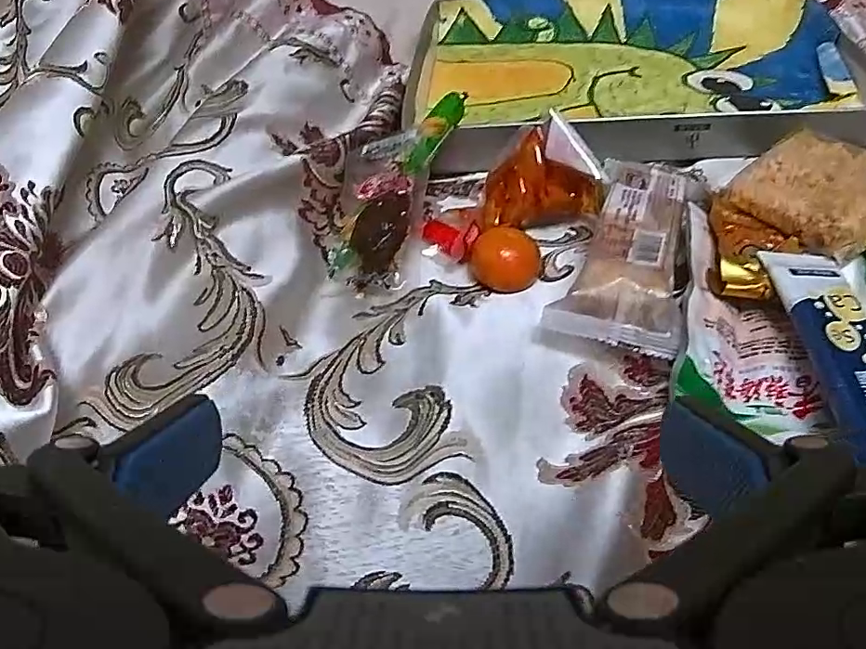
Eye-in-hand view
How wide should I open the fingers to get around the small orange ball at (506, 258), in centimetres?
I'd estimate 3.5 centimetres.
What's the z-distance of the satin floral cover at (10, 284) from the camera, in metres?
About 0.270 metres from the camera.
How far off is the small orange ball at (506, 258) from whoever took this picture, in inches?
It's roughly 13.0 inches from the lens.
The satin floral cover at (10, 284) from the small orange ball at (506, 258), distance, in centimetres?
Approximately 23.6 centimetres.
